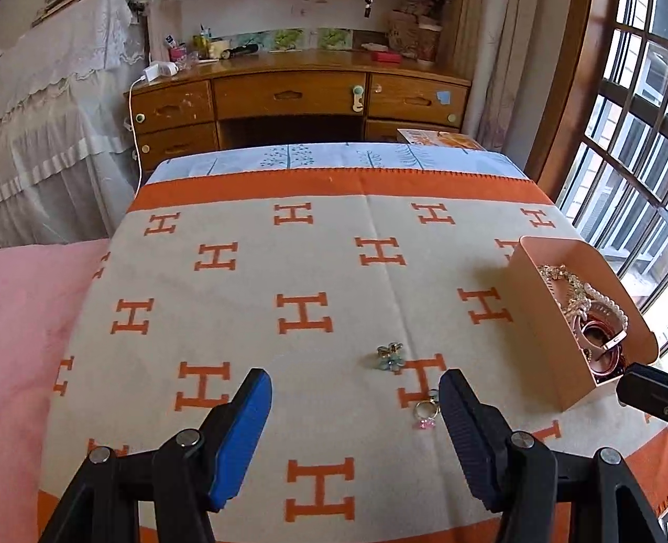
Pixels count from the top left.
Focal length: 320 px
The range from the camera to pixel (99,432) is 188 mm.
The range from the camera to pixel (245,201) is 405 mm.
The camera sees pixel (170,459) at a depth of 64 mm.
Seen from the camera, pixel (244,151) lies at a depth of 520 mm.
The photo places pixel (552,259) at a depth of 318 mm.
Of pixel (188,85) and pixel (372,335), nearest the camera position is pixel (372,335).
